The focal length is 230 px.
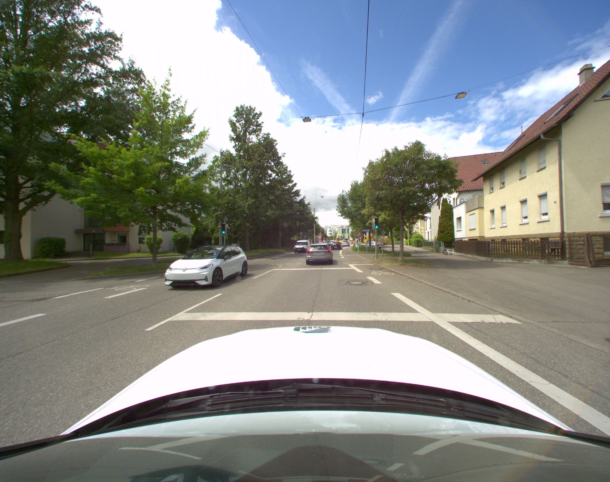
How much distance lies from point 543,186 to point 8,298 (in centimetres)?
2515

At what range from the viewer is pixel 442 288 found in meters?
7.19

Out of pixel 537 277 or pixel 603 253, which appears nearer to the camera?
pixel 537 277

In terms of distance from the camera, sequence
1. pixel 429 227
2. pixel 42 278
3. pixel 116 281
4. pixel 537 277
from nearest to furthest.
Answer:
pixel 537 277
pixel 116 281
pixel 42 278
pixel 429 227

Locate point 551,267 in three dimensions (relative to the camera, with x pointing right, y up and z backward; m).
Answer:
(11.87, -1.37, -11.18)

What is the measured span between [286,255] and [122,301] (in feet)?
65.8

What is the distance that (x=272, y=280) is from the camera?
30.6 ft

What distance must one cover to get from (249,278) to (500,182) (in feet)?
70.8

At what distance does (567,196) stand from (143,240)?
1420 inches

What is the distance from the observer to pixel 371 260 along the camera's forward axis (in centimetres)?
1673

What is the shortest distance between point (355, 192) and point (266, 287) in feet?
80.7

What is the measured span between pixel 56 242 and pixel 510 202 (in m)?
40.4

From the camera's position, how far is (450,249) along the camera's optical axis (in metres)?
28.6

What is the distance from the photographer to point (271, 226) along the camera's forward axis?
41.9 m

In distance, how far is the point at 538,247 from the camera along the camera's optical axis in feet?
42.2

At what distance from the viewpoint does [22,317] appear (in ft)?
17.0

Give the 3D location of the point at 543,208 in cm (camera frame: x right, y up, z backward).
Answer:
(1450, 188, -1413)

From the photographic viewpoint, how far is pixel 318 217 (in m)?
50.6

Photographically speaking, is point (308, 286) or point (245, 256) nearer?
point (308, 286)

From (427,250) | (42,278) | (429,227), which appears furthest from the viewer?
(429,227)

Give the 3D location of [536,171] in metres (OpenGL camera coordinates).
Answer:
(14.43, 4.27, -14.48)

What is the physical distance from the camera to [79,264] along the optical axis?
18166 millimetres

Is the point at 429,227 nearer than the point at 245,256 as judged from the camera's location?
No
